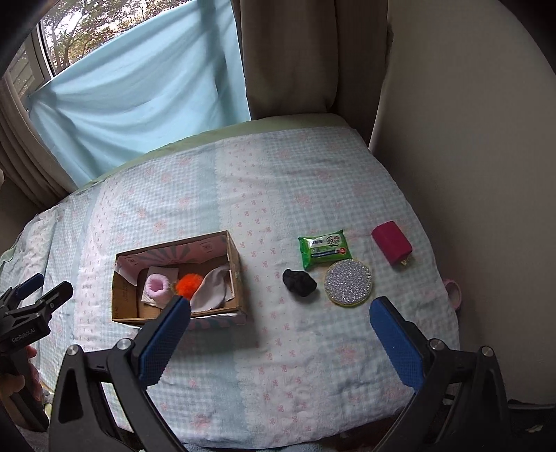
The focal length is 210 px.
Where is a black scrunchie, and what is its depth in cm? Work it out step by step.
Location: (299, 282)
Endpoints: (286, 269), (310, 294)
Size in the image = √((310 - 286)² + (294 - 269)²) = 35 px
Real size ≈ 7.6 cm
Distance from the camera = focal length · real size / size in the image = 210 · 7.6 / 35 = 45.6 cm
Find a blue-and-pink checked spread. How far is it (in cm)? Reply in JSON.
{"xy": [278, 195], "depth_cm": 59.1}
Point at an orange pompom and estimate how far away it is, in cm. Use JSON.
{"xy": [187, 283], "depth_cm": 42.9}
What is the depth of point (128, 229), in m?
0.58
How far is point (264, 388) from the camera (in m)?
0.36
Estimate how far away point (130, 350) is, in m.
0.06
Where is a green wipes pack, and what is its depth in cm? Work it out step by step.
Location: (325, 248)
Endpoints: (301, 254), (347, 246)
Size in the image = √((347 - 301)² + (254 - 246)²) = 47 px
Real size ≈ 11.2 cm
Distance from the camera = focal length · real size / size in the image = 210 · 11.2 / 47 = 50.0 cm
